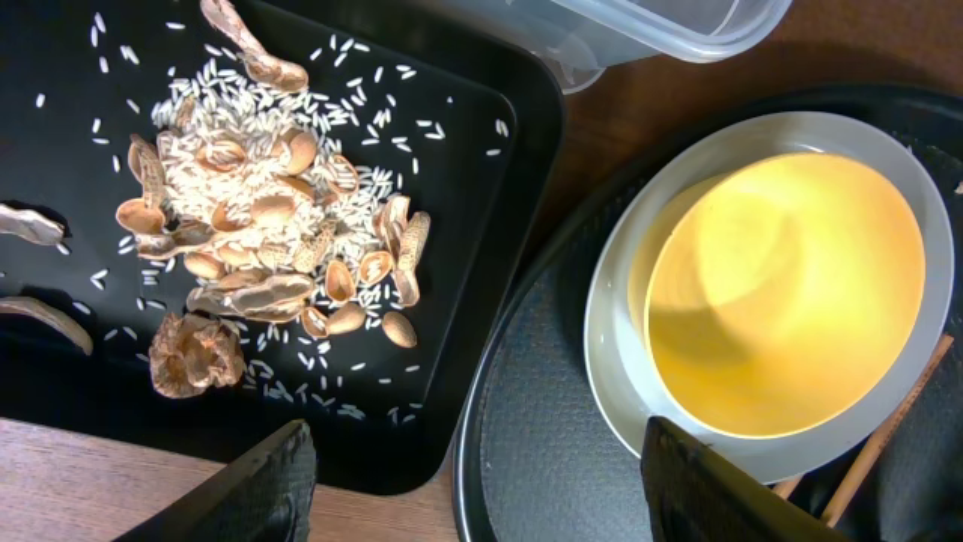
Before grasping the black tray @ x=71, y=392, should you move the gripper right? Answer: No
The black tray @ x=71, y=392: still ahead of the fingertips after they advance 3.9 centimeters in the direction they face? Answer: Yes
